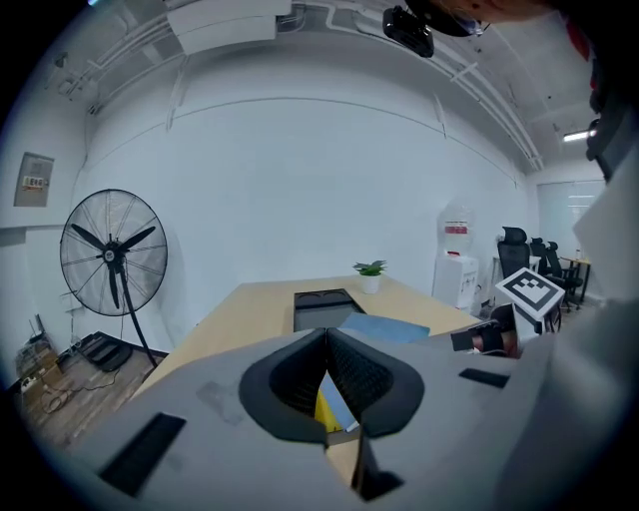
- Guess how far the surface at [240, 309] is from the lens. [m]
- approximately 0.569m
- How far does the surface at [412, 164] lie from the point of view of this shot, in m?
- approximately 1.032m
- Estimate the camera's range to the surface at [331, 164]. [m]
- approximately 0.929m
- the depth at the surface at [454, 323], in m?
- approximately 0.378m
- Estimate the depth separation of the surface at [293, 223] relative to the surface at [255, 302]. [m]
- approximately 0.296m
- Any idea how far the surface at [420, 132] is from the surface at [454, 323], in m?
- approximately 1.574m
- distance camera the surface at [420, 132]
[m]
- approximately 1.013m
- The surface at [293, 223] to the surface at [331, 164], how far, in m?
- approximately 0.482m
